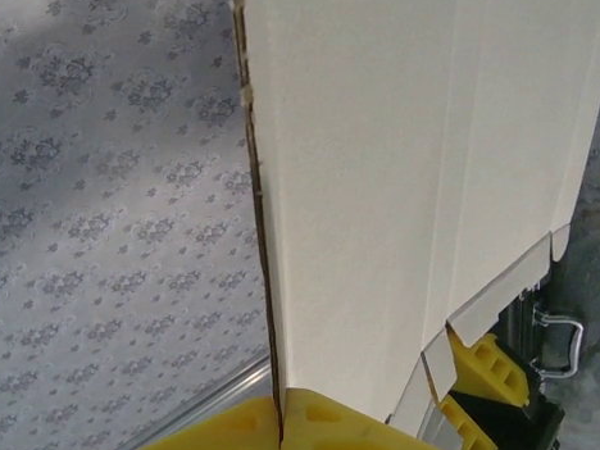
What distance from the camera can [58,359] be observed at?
673 millimetres

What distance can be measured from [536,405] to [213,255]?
0.509 m

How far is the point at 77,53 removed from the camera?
0.460m

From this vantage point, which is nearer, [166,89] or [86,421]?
[166,89]

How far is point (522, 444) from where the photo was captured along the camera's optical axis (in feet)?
0.945

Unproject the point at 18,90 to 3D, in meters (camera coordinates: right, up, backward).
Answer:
(-0.260, 0.125, -0.448)

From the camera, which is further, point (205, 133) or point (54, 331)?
point (54, 331)

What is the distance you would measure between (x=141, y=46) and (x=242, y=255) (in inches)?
14.34

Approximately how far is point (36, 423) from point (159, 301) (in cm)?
26.6

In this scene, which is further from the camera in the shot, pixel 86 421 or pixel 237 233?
pixel 86 421

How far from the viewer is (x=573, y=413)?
0.596 metres

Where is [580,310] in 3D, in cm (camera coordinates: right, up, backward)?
(26.9, -8.3, -49.1)

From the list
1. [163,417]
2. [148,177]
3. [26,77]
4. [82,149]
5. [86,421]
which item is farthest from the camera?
[163,417]

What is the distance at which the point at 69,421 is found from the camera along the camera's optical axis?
76.5cm

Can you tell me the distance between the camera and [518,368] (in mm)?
297

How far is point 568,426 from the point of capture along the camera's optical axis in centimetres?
62.3

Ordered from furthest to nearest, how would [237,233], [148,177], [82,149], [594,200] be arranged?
1. [237,233]
2. [148,177]
3. [82,149]
4. [594,200]

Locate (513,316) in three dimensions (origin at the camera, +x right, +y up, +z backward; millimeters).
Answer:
(199, -85, -475)

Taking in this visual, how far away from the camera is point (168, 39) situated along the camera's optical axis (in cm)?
50.1

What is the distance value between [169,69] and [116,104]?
0.067 meters

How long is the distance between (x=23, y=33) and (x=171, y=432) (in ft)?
2.408

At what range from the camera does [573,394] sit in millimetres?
575

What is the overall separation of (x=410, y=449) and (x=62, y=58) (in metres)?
0.487
